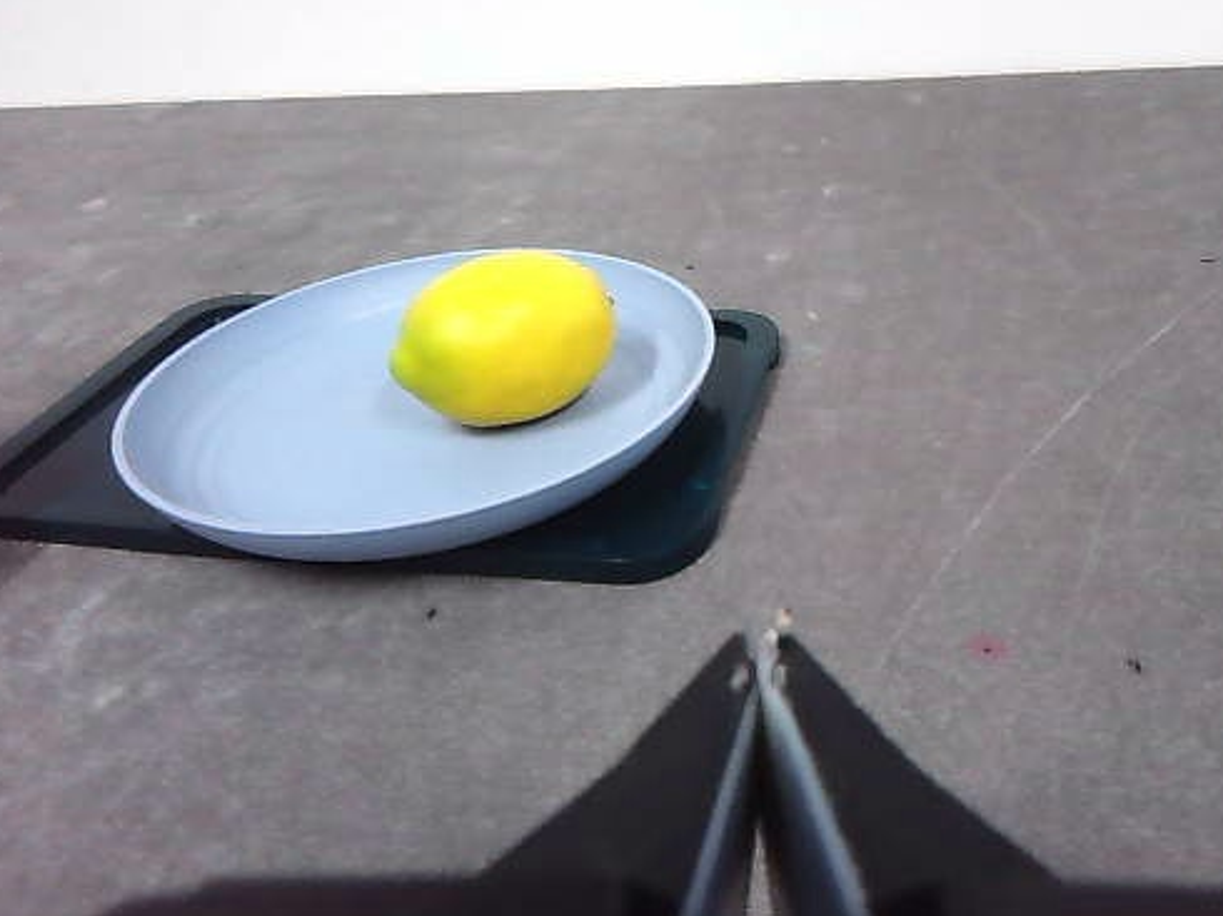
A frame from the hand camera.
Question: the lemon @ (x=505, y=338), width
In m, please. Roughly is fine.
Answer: 0.07 metres

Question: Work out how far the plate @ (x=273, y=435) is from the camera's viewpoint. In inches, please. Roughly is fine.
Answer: 16 inches

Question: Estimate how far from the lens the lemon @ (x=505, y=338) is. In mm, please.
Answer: 361 millimetres

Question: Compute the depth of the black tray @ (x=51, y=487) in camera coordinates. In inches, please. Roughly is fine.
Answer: 15 inches

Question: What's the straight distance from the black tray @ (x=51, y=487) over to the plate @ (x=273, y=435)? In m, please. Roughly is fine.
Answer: 0.08 metres

